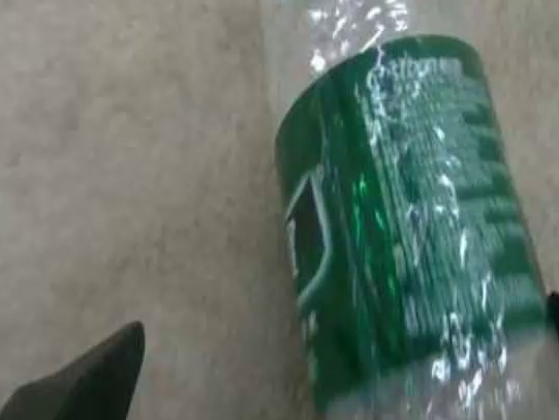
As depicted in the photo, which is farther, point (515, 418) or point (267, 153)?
point (267, 153)

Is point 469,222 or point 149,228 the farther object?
point 149,228

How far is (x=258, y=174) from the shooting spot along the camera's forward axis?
0.166m

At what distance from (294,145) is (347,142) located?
0.016 m

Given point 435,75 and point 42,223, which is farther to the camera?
point 42,223

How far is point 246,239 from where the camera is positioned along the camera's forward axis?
0.160 metres

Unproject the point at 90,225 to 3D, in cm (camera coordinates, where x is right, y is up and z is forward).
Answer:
(-5.5, -0.4, 15.2)

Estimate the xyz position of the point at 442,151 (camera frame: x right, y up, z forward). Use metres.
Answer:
(0.036, 0.010, 0.111)

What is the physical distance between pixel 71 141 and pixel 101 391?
0.076 metres

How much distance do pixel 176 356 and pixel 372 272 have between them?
2.64 inches

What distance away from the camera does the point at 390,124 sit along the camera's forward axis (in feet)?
0.374

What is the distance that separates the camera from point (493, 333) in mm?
104

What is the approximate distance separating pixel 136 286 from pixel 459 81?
0.322 feet

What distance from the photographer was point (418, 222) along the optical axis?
0.109 metres

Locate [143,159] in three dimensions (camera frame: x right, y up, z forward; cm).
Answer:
(-4.1, 1.1, 15.9)

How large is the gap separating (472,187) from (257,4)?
96 mm

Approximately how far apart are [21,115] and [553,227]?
18.4 cm

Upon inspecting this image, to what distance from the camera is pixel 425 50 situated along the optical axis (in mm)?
118

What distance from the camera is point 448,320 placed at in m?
0.104

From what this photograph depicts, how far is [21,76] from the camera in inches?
6.20

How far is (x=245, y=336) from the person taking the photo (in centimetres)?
15.4
